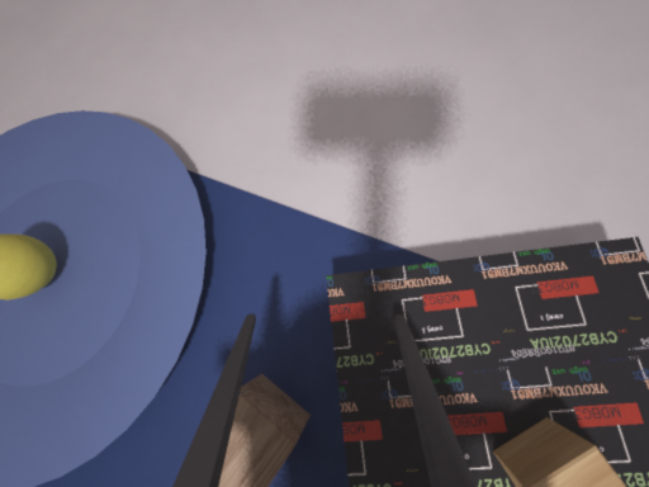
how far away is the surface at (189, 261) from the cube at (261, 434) 0.108 metres
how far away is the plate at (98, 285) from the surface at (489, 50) 0.325 metres
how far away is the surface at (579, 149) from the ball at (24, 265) 0.355 metres
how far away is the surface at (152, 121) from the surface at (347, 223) 0.184 metres
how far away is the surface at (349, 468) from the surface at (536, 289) 0.123 metres
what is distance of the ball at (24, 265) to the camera 0.173 metres
